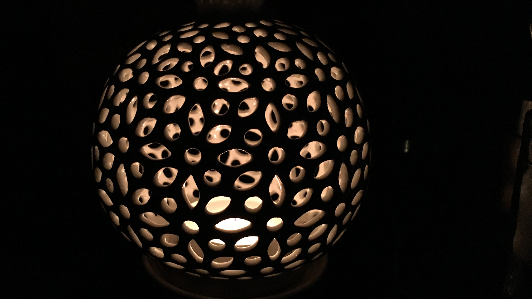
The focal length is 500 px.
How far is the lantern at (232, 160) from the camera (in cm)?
28.7
